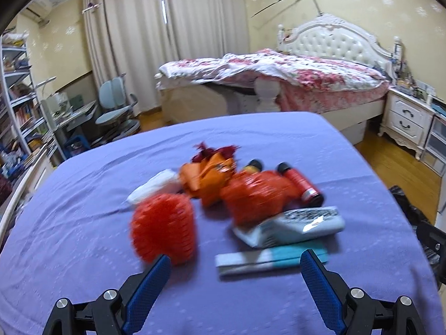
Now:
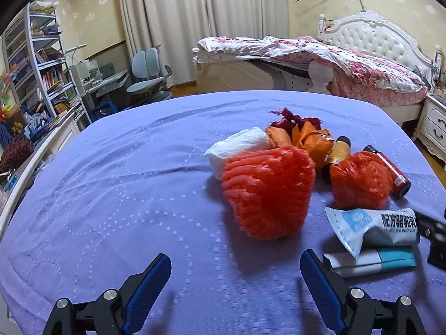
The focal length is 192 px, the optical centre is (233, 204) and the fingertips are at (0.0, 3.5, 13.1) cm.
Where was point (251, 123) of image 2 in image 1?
[178, 160]
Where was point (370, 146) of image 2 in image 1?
[283, 164]
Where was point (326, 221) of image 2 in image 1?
[222, 245]
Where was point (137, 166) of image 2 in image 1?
[90, 209]
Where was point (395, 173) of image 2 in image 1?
[304, 188]
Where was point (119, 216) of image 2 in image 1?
[76, 252]
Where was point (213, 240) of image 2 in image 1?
[133, 268]
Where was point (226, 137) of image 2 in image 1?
[147, 181]
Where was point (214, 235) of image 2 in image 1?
[134, 264]
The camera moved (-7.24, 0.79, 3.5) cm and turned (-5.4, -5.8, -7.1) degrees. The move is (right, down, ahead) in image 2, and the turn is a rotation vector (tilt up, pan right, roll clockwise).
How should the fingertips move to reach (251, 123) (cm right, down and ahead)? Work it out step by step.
In image 1: (178, 160)
Lens distortion: too large to triangulate
Depth by eye: about 25.7 cm
Right of the camera: about 2.6 cm
Down from the camera: about -11.5 cm
From the fingertips = (right, down, depth) - fingertips = (2.6, -11.5, 25.7) - (0.0, 3.5, 13.1) = (2.6, -15.0, 12.6) cm
If I closed now, would that point be between the fingertips? no
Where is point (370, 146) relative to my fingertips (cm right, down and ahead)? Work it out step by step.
In image 1: (283, 164)
Lens distortion: too large to triangulate
Depth by eye: about 17.5 cm
Right of the camera: about 16.1 cm
Down from the camera: about -6.7 cm
From the fingertips = (right, down, depth) - fingertips = (16.1, -6.7, 17.5) - (0.0, 3.5, 13.1) = (16.1, -10.2, 4.4) cm
If I closed now, would that point be between the fingertips? no
